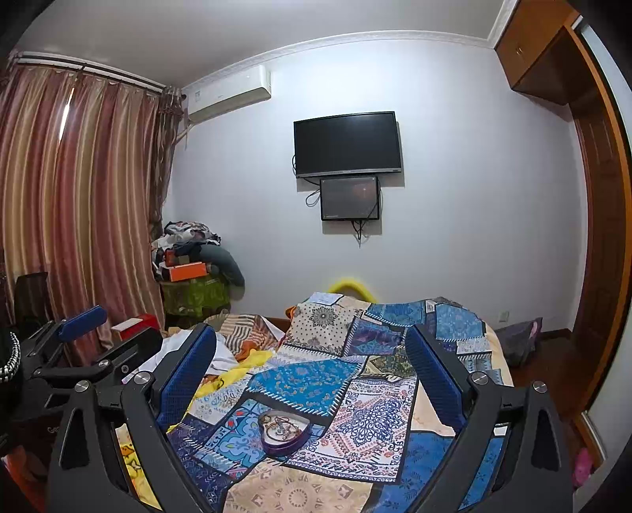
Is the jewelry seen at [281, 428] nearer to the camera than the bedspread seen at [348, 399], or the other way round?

It's the jewelry.

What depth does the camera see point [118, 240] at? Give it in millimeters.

Roughly 1497 millimeters.

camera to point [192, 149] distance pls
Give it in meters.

Close to 2.001 meters.

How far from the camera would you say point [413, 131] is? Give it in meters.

I'd estimate 1.408 meters.

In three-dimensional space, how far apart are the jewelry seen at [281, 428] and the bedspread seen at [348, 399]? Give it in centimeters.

Straight line: 17.2 centimeters.

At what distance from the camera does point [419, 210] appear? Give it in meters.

Its depth is about 1.502 meters.

